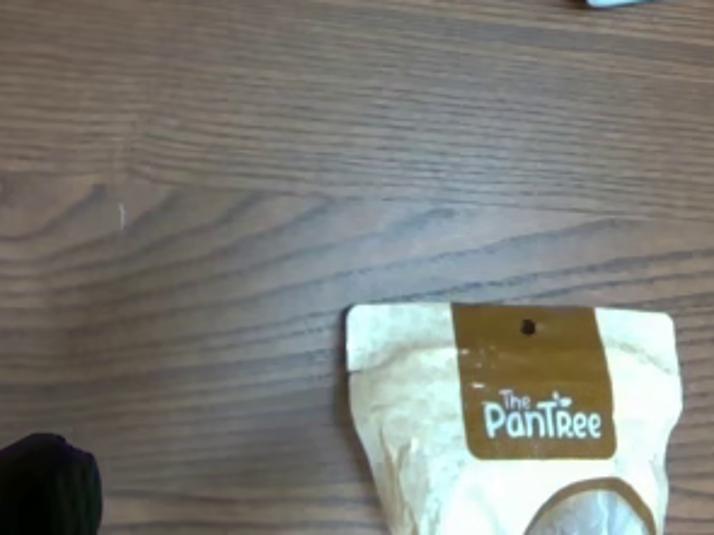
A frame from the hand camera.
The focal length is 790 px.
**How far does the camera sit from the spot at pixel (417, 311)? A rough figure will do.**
331 mm.

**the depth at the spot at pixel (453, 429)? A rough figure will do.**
305 mm.

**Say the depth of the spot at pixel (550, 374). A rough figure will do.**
323 mm.

